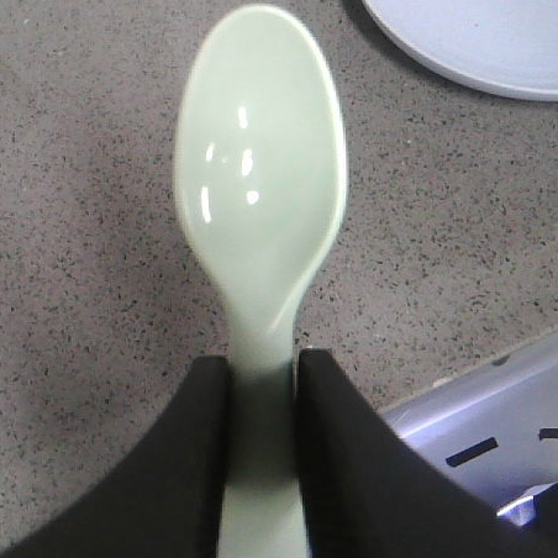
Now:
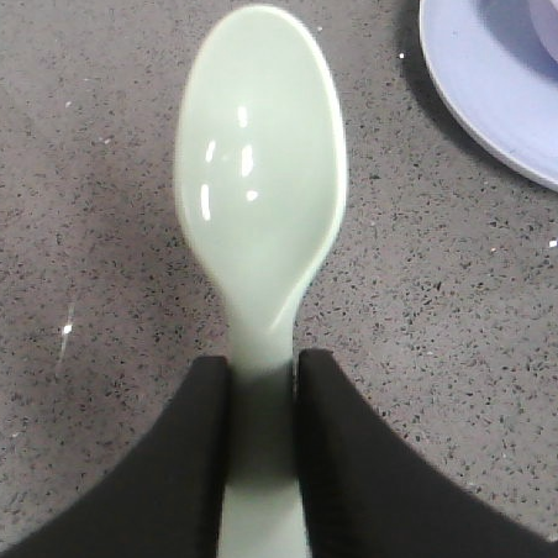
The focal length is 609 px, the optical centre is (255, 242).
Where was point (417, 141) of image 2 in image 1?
[343, 46]
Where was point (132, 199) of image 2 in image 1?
[81, 100]
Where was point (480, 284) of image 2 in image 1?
[392, 166]
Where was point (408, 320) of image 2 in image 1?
hidden
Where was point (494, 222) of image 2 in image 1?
[408, 114]
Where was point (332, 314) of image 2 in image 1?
hidden
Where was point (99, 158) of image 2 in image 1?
[52, 66]
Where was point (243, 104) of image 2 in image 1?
moved
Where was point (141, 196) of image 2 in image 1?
[89, 98]
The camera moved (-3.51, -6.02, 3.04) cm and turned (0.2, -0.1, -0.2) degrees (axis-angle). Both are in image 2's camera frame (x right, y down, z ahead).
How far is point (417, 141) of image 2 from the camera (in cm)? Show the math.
In image 1: (343, 46)
Lens distortion: small
With the camera's turn undone = (343, 46) rotated by (-0.2, 0.1, 0.2) degrees = (345, 49)
Disparity in y = 49 − 141 = -92 px
Pixels from centre = 49 − 242 = -193 px
Depth = (focal length × move down − pixels from centre × move ahead) / disparity = (609 × (-6.02) − (-193) × 3.04) / (-92) = (-3666.18 − (-586.72)) / (-92) = -3079.46 / (-92) = 33.5 cm
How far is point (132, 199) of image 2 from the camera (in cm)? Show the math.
In image 1: (81, 100)
Lens distortion: small
With the camera's turn undone = (81, 100) rotated by (-0.2, 0.1, 0.2) degrees = (83, 102)
Disparity in y = 102 − 199 = -97 px
Pixels from centre = 102 − 242 = -140 px
Depth = (focal length × move down − pixels from centre × move ahead) / disparity = (609 × (-6.02) − (-140) × 3.04) / (-97) = (-3666.18 − (-425.6)) / (-97) = -3240.58 / (-97) = 33.4 cm
